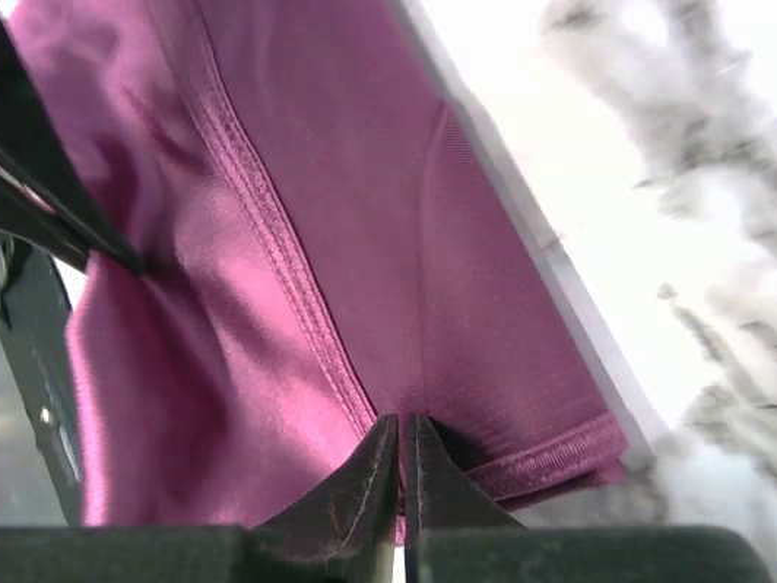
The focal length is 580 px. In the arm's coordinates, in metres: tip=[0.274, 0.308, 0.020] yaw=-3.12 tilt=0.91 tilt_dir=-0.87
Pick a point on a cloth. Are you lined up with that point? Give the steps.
Cloth: pixel (341, 278)
Spot straight below the gripper: (417, 424)
Error right in the image ~ -0.027 m
Error up in the image ~ 0.038 m
Image right, in the arm's axes = (cos(yaw), sin(yaw)) = (cos(-3.12), sin(-3.12)) = (-1.000, -0.022)
Image up, in the arm's axes = (-sin(yaw), cos(yaw)) = (0.022, -1.000)
Move = error right * image right + error up * image up = -0.027 * (-1.000, -0.022) + 0.038 * (0.022, -1.000) = (0.028, -0.037) m
Target = tip + move = (0.274, 0.308) + (0.028, -0.037) = (0.302, 0.271) m
Length of the move = sqrt(0.028**2 + (-0.037)**2) = 0.046 m
Lined up (within 0.02 m)? 0.046 >= 0.02, so no
